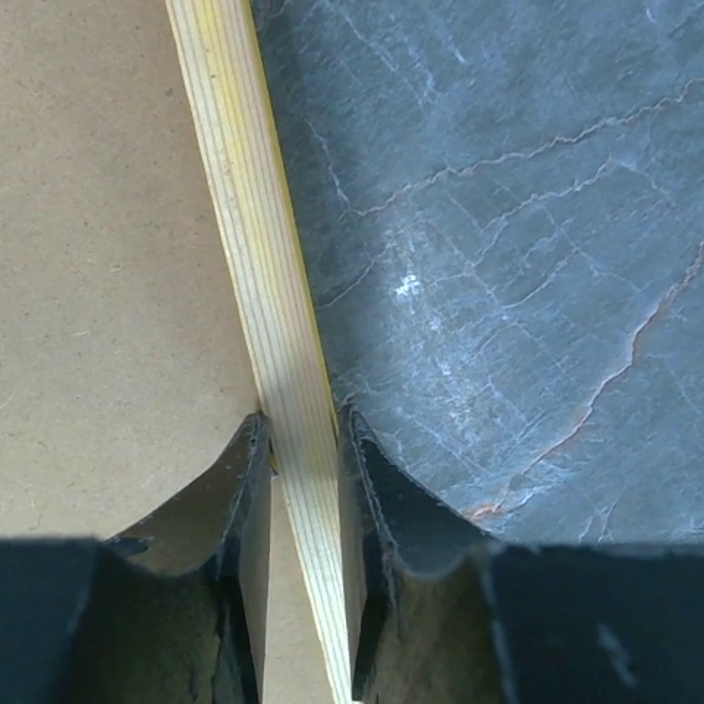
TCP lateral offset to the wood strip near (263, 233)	1 centimeter left
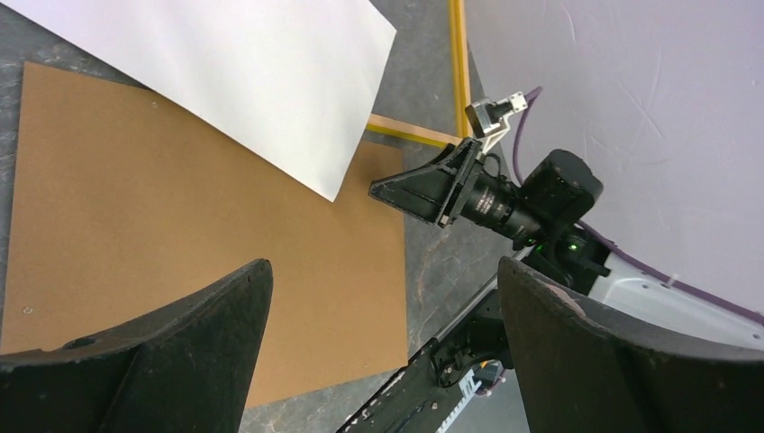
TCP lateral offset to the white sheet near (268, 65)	13 centimeters left
